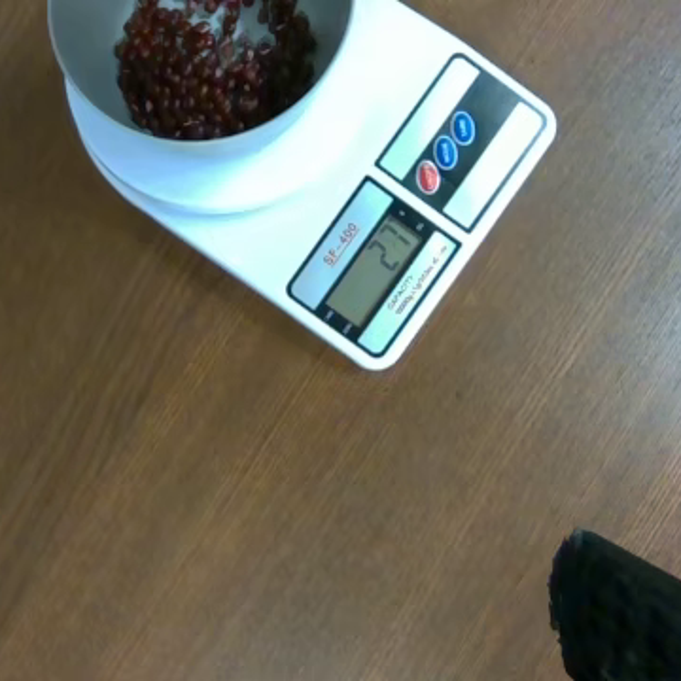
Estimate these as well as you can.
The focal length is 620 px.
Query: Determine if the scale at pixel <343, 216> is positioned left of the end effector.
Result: no
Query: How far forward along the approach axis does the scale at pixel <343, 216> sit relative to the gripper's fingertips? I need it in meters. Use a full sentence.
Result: The forward offset of the scale at pixel <343, 216> from the gripper's fingertips along the gripper's pointing direction is 0.21 meters.
